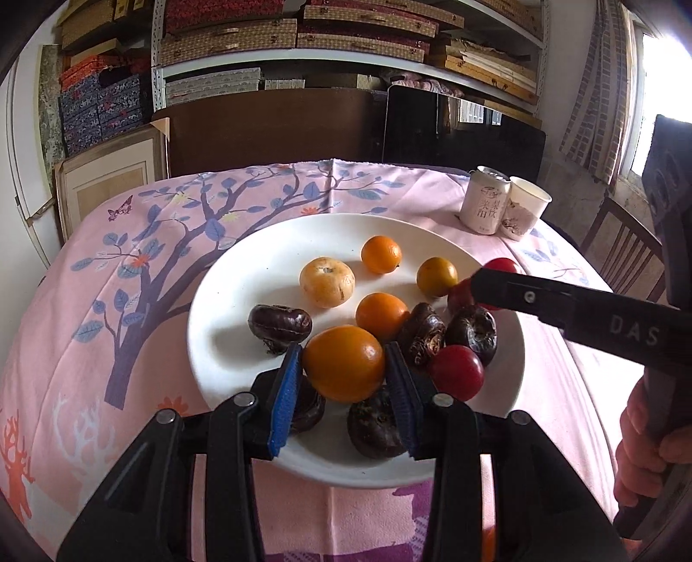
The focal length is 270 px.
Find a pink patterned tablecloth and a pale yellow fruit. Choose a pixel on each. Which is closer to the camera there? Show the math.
Pink patterned tablecloth: pixel (130, 268), depth: about 23.8 cm
Pale yellow fruit: pixel (327, 281), depth: about 19.6 cm
Depths: 19.6 < 23.8
Answer: pale yellow fruit
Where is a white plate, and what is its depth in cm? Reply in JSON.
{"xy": [242, 277], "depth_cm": 21.7}
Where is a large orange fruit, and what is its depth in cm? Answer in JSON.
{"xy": [344, 363], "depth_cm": 10.8}
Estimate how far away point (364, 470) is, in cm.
10.9
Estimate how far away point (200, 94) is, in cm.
73.7
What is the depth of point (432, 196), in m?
0.423
